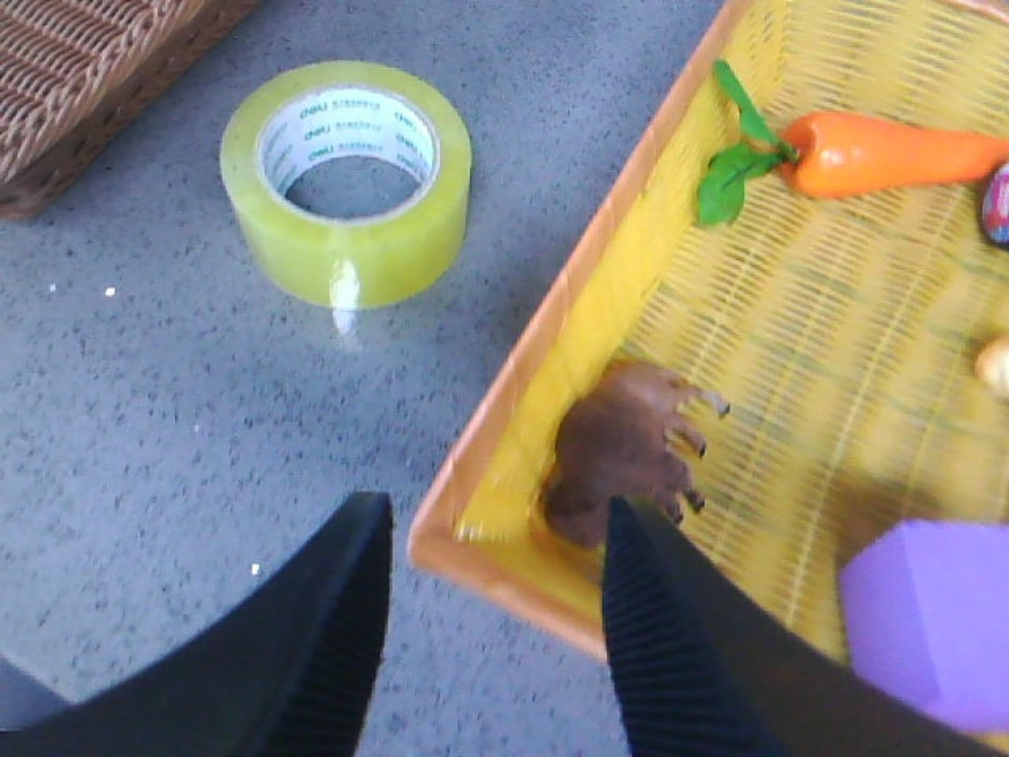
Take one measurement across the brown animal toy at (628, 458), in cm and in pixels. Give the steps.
True size: about 5.3 cm
Endpoints: (557, 440), (691, 475)
Apparent size = sqrt((691 - 557)^2 + (475 - 440)^2) = 138 px
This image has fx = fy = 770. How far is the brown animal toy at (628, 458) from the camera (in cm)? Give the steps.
Depth = focal length * true size / apparent size = 770 * 5.3 / 138 = 29.6 cm
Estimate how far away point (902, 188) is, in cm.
41.2
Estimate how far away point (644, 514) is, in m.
0.106
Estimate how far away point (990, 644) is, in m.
0.249
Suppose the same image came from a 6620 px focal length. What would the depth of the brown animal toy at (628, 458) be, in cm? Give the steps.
Depth = focal length * true size / apparent size = 6620 * 5.3 / 138 = 254.2 cm
